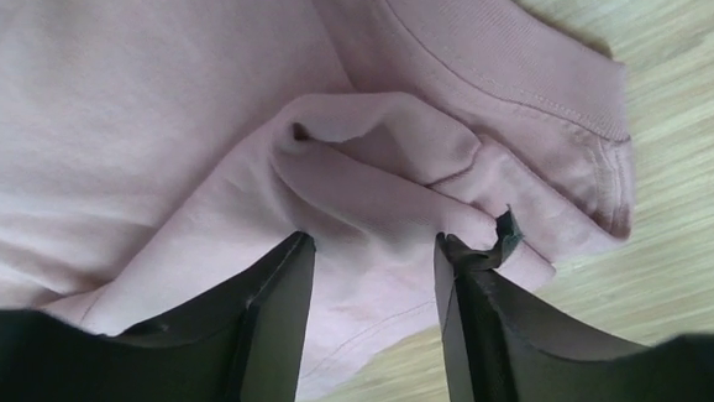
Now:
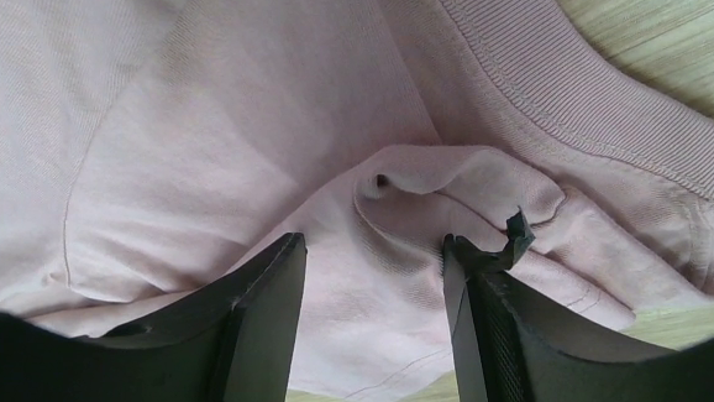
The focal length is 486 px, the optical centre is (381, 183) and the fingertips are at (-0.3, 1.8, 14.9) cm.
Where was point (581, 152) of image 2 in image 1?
[492, 97]
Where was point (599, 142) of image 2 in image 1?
[509, 86]
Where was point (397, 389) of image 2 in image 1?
[328, 377]
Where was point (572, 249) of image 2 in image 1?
[492, 198]
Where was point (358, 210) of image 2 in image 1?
[275, 170]
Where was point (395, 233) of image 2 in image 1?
[316, 192]
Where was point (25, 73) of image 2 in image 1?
out of view
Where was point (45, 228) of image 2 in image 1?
out of view
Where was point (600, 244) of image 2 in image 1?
[518, 192]
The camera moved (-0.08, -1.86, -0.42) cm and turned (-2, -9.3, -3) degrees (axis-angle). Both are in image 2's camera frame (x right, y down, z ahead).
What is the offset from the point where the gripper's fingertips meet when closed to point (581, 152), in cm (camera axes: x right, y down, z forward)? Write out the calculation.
Same point in image 1: (492, 97)
Lens distortion: small
With the camera's turn undone = (492, 97) rotated by (2, 9.3, 3) degrees = (585, 83)
Disparity in y = 83 − 152 = -69 px
Pixels from centre = 83 − 183 = -100 px
Depth = (focal length × move down − pixels from centre × move ahead) ÷ disparity = (486 × (-1.86) − (-100) × (-0.42)) ÷ (-69) = (-903.96 − 42) ÷ (-69) = -945.96 ÷ (-69) = 13.7 cm
Right of the camera = (x − centre x) × depth ÷ focal length = (581 − 381) × 13.7 ÷ 486 = 5.6 cm
Down from the camera = (y − centre y) × depth ÷ focal length = (152 − 183) × 13.7 ÷ 486 = -0.9 cm
From the fingertips = (right, down, depth) − fingertips = (5.6, -0.9, 13.7) − (-0.3, 1.8, 14.9) = (5.9, -2.7, -1.2) cm
Between the fingers? no
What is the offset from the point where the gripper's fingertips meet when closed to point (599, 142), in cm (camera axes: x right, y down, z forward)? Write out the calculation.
Same point in image 1: (509, 86)
Lens distortion: small
With the camera's turn undone = (509, 86) rotated by (2, 9.3, 3) degrees = (605, 71)
Disparity in y = 71 − 142 = -71 px
Pixels from centre = 71 − 183 = -112 px
Depth = (focal length × move down − pixels from centre × move ahead) ÷ disparity = (486 × (-1.86) − (-112) × (-0.42)) ÷ (-71) = (-903.96 − 47.04) ÷ (-71) = -951 ÷ (-71) = 13.4 cm
Right of the camera = (x − centre x) × depth ÷ focal length = (599 − 381) × 13.4 ÷ 486 = 6.0 cm
Down from the camera = (y − centre y) × depth ÷ focal length = (142 − 183) × 13.4 ÷ 486 = -1.1 cm
From the fingertips = (right, down, depth) − fingertips = (6.0, -1.1, 13.4) − (-0.3, 1.8, 14.9) = (6.3, -2.9, -1.5) cm
Between the fingers? no
